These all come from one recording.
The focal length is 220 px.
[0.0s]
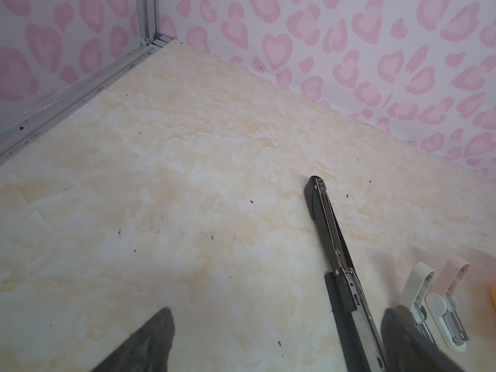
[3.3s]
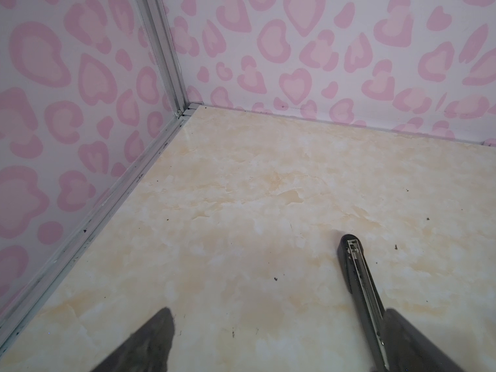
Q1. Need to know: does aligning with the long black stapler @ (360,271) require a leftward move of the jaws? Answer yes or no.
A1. No

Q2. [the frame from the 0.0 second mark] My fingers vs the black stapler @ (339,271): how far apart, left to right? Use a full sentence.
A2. Centering the tool tip on the black stapler @ (339,271) calls for a sideways translation of 0.081 m to the right.

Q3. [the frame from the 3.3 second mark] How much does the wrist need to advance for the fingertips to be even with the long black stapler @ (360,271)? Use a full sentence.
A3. Along the gripper's pointing direction, the long black stapler @ (360,271) lies ahead of the fingertips by 0.135 m.

